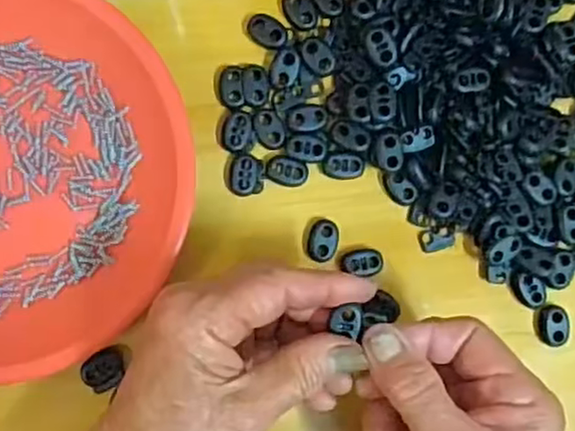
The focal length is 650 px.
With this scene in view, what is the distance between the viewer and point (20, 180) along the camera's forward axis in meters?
0.32

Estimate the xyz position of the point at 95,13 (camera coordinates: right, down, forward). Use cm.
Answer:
(-9.2, -9.6, 30.5)

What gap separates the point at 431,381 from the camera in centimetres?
27.6

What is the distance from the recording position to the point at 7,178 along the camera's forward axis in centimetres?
31.4

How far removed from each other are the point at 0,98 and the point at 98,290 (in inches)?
4.27

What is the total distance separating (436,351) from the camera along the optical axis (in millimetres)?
296

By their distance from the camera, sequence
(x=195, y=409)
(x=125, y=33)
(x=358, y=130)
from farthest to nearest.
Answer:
1. (x=358, y=130)
2. (x=125, y=33)
3. (x=195, y=409)

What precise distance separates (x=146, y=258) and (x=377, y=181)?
5.04 inches

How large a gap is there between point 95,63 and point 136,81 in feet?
0.09

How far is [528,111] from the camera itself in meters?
0.35

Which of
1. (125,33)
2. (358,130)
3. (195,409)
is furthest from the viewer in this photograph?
(358,130)

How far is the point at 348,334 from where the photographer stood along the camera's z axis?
0.949 ft

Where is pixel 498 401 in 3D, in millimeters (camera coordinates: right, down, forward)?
(87, 78, 280)

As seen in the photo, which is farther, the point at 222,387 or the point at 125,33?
the point at 125,33

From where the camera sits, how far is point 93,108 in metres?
0.32

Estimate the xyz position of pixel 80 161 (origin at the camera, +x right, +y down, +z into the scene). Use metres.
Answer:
(-0.105, -0.028, 0.321)

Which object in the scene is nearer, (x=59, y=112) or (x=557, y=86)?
(x=59, y=112)

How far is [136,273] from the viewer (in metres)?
0.31

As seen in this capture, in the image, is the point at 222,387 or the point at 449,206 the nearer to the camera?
the point at 222,387

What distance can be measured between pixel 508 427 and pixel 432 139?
0.15m

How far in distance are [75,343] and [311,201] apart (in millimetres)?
139

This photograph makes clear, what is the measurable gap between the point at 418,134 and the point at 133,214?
152 millimetres

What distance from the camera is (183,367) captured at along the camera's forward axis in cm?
25.1
